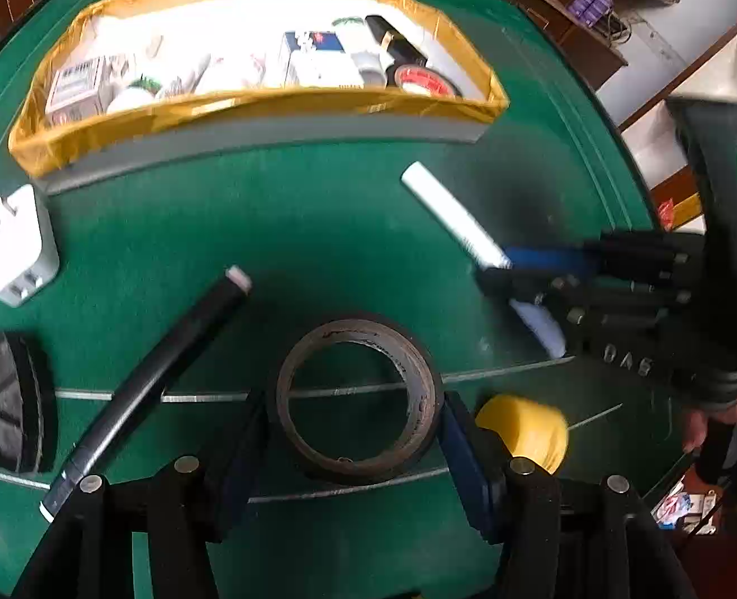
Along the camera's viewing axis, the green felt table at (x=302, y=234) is 16.1 centimeters out.
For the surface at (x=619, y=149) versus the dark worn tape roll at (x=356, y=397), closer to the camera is the dark worn tape roll at (x=356, y=397).
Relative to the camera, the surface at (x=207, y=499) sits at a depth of 5.8 centimeters.
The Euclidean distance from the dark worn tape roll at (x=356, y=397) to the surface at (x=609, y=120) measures 52.0 centimeters.
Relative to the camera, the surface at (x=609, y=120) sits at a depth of 36.2 centimeters.
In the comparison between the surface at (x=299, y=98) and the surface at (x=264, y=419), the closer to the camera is the surface at (x=264, y=419).
